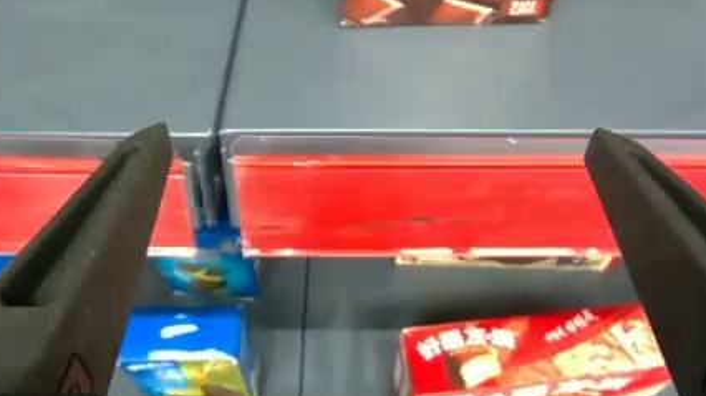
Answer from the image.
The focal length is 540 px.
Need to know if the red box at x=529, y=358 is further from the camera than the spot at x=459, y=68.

Yes.

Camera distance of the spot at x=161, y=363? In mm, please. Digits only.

439

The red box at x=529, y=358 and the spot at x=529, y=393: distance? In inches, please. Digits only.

1.2

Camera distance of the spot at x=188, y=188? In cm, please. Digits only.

19.9

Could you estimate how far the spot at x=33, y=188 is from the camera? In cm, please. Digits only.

20.2

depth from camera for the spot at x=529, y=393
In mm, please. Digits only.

455

